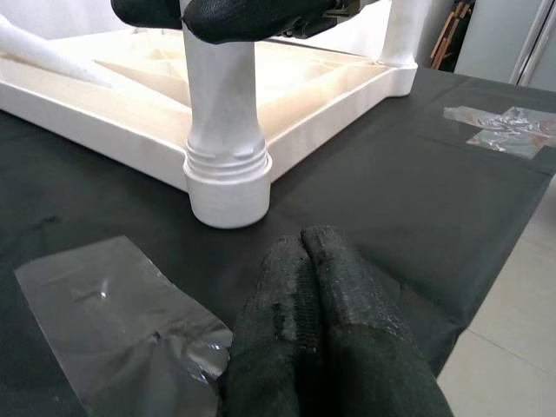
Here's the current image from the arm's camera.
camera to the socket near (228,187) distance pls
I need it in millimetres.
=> 221 millimetres
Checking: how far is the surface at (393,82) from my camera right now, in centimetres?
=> 46.6 centimetres
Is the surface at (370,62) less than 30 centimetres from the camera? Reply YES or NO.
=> NO
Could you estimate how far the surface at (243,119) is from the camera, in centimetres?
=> 21.1 centimetres
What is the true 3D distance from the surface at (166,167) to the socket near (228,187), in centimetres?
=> 7.0 centimetres
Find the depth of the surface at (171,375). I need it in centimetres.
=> 15.2 centimetres
